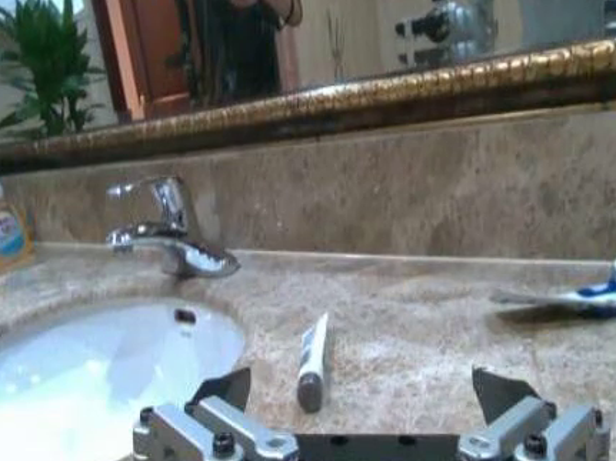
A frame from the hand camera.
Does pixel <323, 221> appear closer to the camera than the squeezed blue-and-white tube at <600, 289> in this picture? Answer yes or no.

no

